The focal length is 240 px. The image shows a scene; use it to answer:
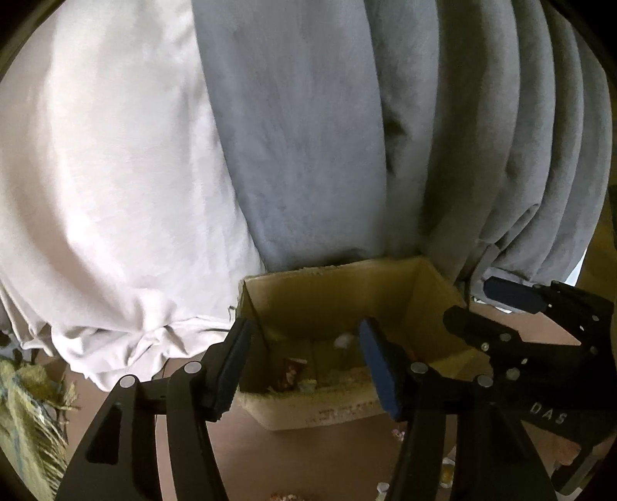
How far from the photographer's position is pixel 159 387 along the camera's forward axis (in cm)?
6.3

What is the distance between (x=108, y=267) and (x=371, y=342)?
0.31 metres

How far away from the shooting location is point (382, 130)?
0.17 m

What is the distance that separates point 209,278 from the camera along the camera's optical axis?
0.24m

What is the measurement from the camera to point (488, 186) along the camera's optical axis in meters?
0.19

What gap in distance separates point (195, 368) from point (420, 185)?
25.5 cm

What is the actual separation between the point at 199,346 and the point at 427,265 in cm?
37.3

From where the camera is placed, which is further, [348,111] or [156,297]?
[156,297]

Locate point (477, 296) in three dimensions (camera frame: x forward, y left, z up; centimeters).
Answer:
(38.8, -35.0, -7.2)

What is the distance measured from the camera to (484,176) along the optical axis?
0.594ft

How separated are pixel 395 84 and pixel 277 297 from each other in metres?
0.27

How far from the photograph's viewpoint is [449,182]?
233 mm

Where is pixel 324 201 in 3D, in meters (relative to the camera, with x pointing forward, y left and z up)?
(0.235, -0.019, 0.061)

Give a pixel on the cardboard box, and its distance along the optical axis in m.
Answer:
(339, 293), 0.300 m

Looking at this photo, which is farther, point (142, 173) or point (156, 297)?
point (156, 297)

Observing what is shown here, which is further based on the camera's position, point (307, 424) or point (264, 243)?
point (264, 243)

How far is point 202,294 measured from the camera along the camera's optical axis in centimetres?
25.3

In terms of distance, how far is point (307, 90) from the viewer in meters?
0.16
